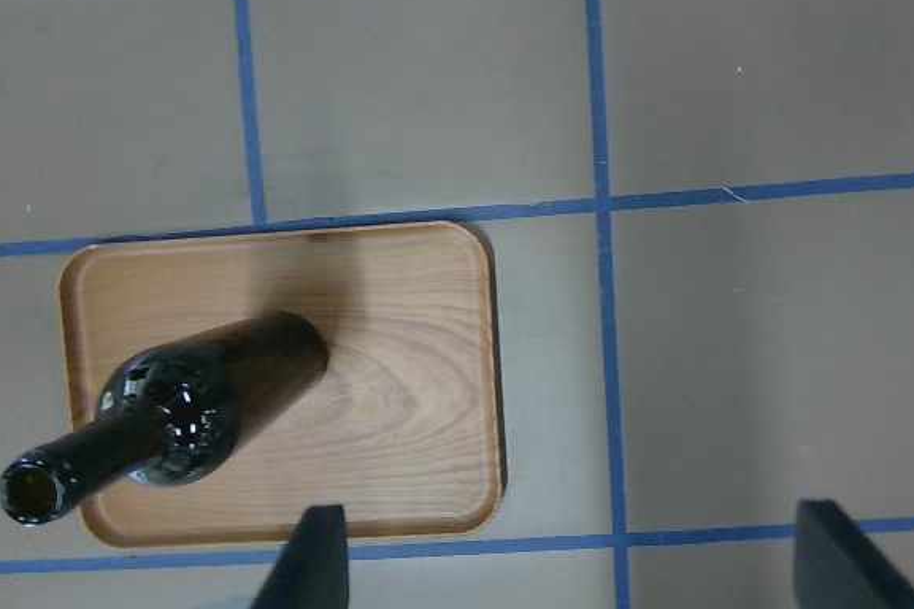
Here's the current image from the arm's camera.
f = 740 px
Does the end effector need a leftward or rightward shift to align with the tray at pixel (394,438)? Left!
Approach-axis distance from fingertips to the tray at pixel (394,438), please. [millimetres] Approximately 356 mm.
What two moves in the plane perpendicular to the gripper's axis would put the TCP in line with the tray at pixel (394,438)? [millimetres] 97 mm left, 113 mm down.
